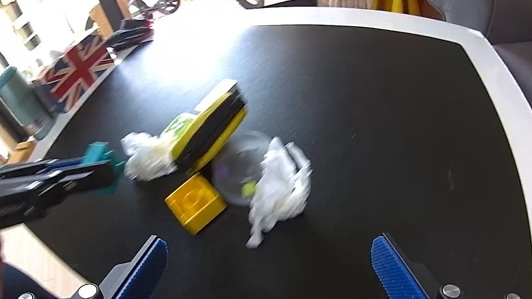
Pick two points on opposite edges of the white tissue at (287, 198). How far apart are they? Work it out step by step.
True size ≈ 3.5 cm
Edge pixels: (255, 190), (306, 203)
Apparent size = √((306 − 255)² + (203 − 190)²) = 53 px
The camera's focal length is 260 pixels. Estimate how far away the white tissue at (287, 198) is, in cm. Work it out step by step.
Depth = focal length × true size / apparent size = 260 × 3.5 / 53 = 17.2 cm
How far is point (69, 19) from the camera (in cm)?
190.5
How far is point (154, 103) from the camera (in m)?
0.315
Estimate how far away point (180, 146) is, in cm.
18.5
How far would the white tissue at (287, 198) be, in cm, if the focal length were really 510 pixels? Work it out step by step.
Depth = focal length × true size / apparent size = 510 × 3.5 / 53 = 33.7 cm
